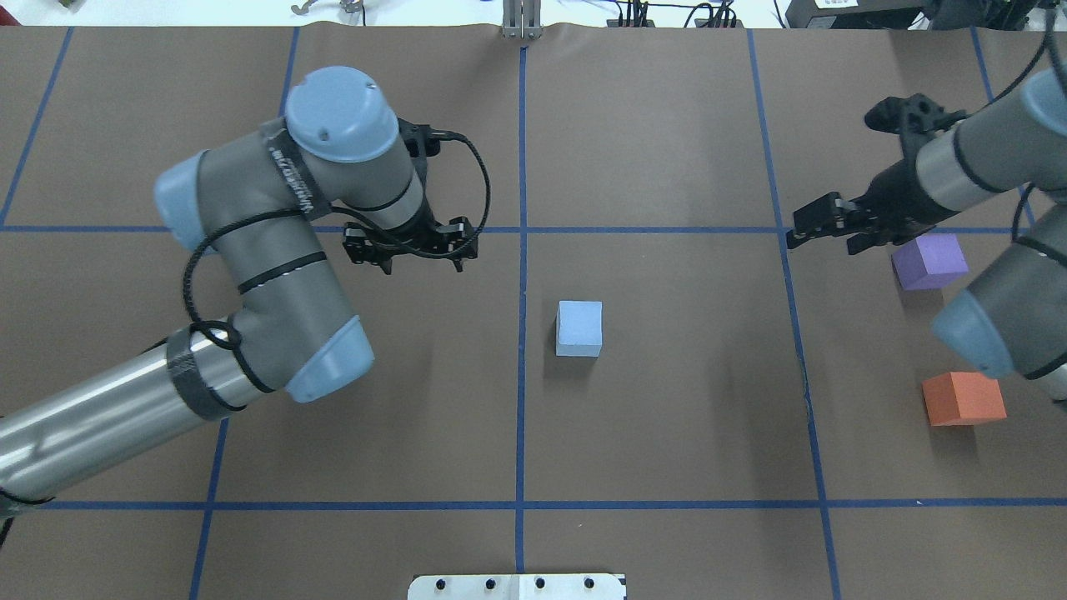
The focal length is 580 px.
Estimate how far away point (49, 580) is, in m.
0.712
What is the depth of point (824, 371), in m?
0.826
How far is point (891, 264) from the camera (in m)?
0.888
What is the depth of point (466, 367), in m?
0.824
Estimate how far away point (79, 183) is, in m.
0.917
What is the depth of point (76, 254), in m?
0.870
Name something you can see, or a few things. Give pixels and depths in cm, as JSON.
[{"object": "white pedestal column", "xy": [420, 586], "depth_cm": 70.9}, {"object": "aluminium frame post", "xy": [521, 19], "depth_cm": 99.1}]
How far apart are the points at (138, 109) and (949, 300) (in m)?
1.317
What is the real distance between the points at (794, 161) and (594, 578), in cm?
70.4
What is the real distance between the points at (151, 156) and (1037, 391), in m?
1.376
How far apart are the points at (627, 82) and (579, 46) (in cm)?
11.3
